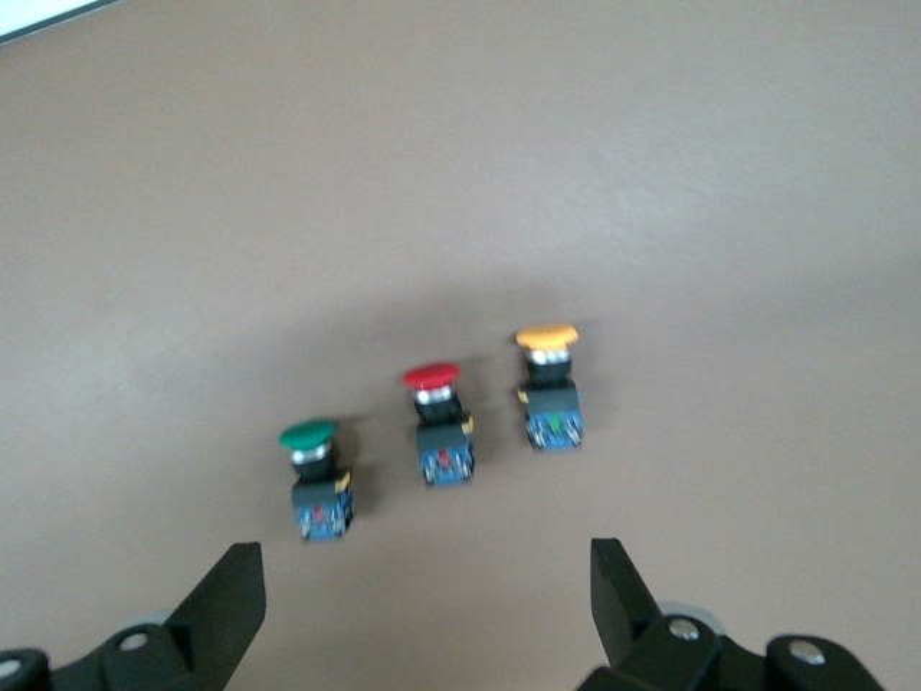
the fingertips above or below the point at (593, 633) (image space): Above.
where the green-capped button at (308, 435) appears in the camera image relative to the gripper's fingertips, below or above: Above.
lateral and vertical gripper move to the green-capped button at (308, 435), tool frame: Left by 9.2 cm / down by 2.4 cm.
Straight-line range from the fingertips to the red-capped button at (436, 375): 20.2 cm.
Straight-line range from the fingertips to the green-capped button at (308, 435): 23.2 cm.
